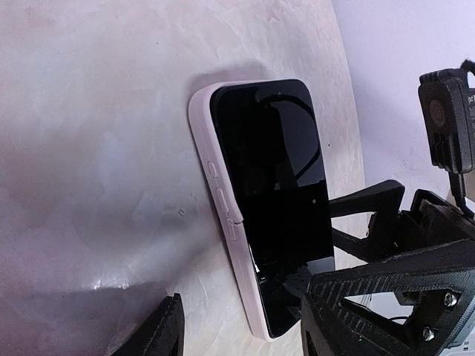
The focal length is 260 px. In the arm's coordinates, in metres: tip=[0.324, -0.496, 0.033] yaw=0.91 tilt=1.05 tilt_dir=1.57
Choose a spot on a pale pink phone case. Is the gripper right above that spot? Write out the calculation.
Pale pink phone case: at (223, 200)
Where the gripper would land: (198, 296)
Offset right in the picture ≈ 0.008 m
Offset up in the picture ≈ 0.044 m
Picture right, in the arm's axes = (cos(yaw), sin(yaw)) = (cos(0.91), sin(0.91)) = (0.614, 0.790)
Picture up, in the arm's axes = (-sin(yaw), cos(yaw)) = (-0.790, 0.614)
Move = offset right × picture right + offset up × picture up = 0.008 × (0.614, 0.790) + 0.044 × (-0.790, 0.614) = (-0.030, 0.033) m
Goal = tip + move = (0.324, -0.496) + (-0.030, 0.033) = (0.294, -0.463) m
Distance to move = √((-0.030)² + 0.033²) = 0.045 m
Lined up (within 0.02 m)? 0.045 ≥ 0.02, so no
